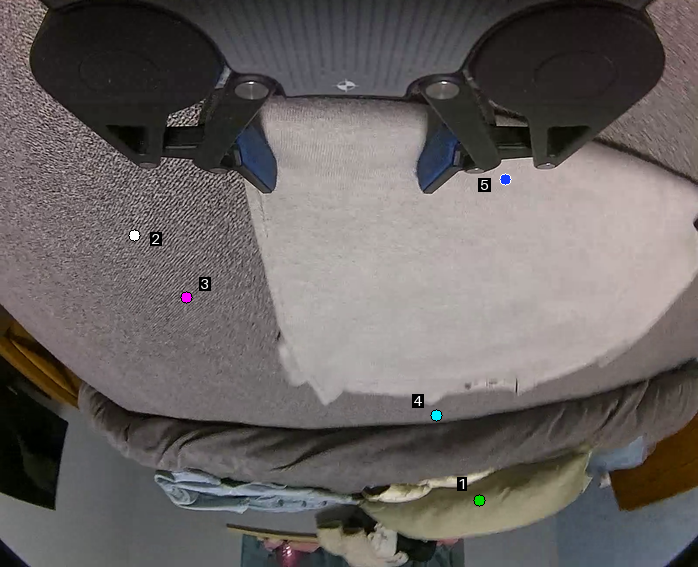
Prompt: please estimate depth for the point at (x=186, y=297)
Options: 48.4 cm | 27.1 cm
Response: 27.1 cm

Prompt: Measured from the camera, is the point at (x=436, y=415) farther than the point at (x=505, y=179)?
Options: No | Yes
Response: Yes

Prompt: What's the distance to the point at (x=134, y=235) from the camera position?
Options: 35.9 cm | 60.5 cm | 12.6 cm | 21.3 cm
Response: 21.3 cm

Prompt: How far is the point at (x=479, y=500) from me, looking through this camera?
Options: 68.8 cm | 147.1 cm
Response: 68.8 cm

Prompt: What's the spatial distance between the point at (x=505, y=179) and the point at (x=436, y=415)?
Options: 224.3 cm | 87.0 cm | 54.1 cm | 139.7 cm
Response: 54.1 cm

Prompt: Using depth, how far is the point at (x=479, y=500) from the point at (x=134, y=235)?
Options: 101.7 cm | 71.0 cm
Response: 101.7 cm

